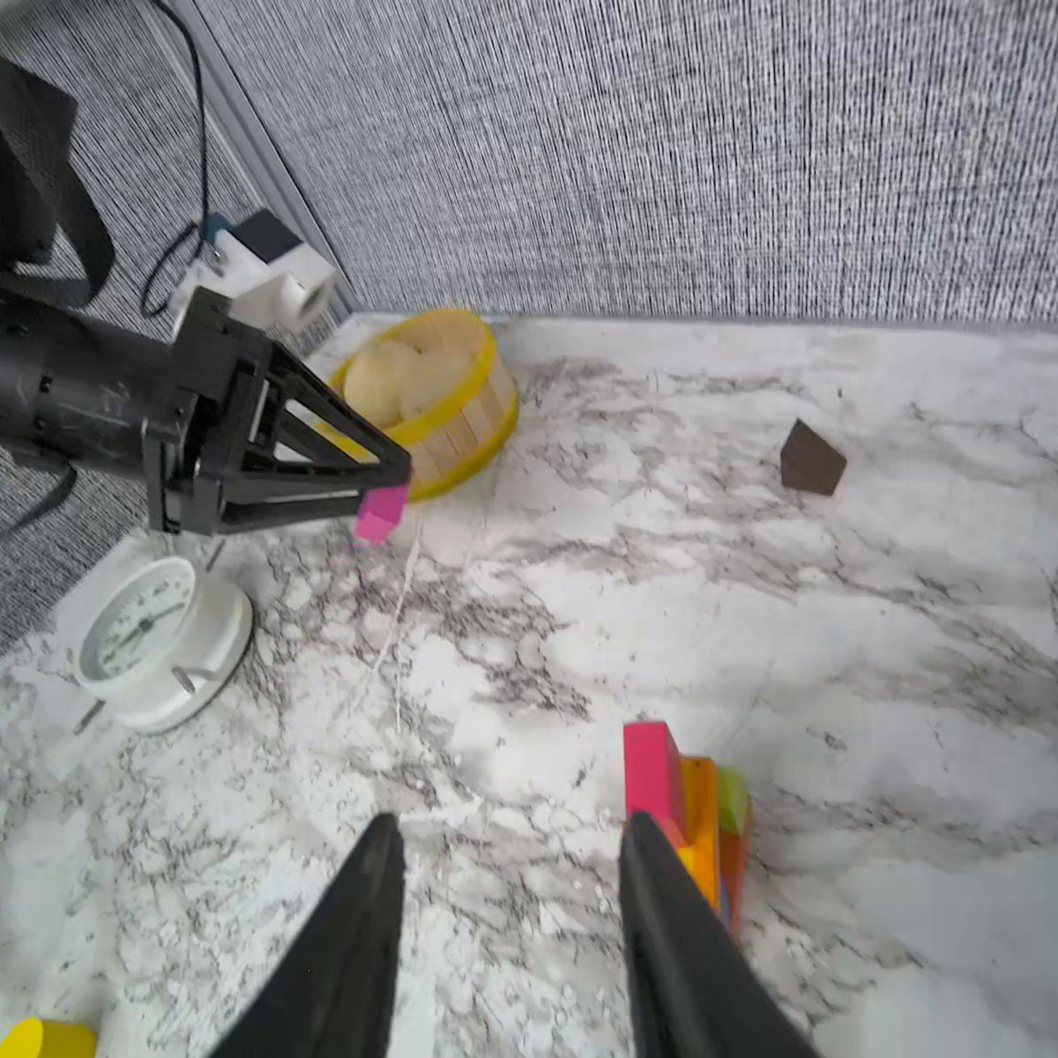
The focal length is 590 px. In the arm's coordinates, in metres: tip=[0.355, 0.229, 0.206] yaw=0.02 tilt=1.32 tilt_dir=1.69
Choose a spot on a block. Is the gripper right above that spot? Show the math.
Block: pixel (379, 514)
Going straight down, the gripper lands at: (690, 1043)
Gap right in the picture ~ -0.085 m
Gap up in the picture ~ 0.165 m
Picture right, in the arm's axes = (cos(yaw), sin(yaw)) = (cos(0.02), sin(0.02)) = (1.000, 0.020)
Picture up, in the arm's axes = (-sin(yaw), cos(yaw)) = (-0.020, 1.000)
Move = gap right * picture right + gap up * picture up = -0.085 * (1.000, 0.020) + 0.165 * (-0.020, 1.000) = (-0.088, 0.163) m
Target = tip + move = (0.355, 0.229) + (-0.088, 0.163) = (0.267, 0.392) m
Length of the move = sqrt((-0.088)**2 + 0.163**2) = 0.185 m
Lined up (within 0.02 m)? 0.185 >= 0.02, so no
